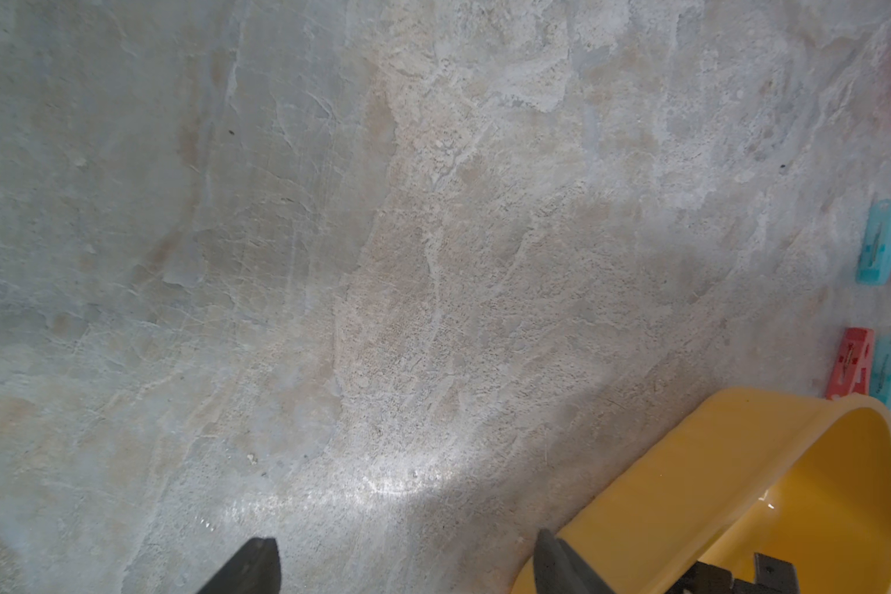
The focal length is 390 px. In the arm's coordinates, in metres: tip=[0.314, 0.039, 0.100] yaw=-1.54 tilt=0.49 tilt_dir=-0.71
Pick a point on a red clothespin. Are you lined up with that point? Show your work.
Red clothespin: at (849, 380)
Where the gripper would land: (345, 420)
Error right in the image ~ 0.379 m
Error up in the image ~ -0.011 m, after correcting for the viewing angle (in raw pixels, the point is above the landing spot)
Image right, in the arm's axes = (cos(yaw), sin(yaw)) = (cos(-1.54), sin(-1.54)) = (0.031, -1.000)
Image up, in the arm's axes = (-sin(yaw), cos(yaw)) = (1.000, 0.031)
Move = error right * image right + error up * image up = 0.379 * (0.031, -1.000) + (-0.011) * (1.000, 0.031) = (0.001, -0.379) m
Target = tip + move = (0.314, 0.039) + (0.001, -0.379) = (0.315, -0.340) m
Length of the move = sqrt(0.001**2 + (-0.379)**2) = 0.379 m
Lined up (within 0.02 m)? 0.379 >= 0.02, so no
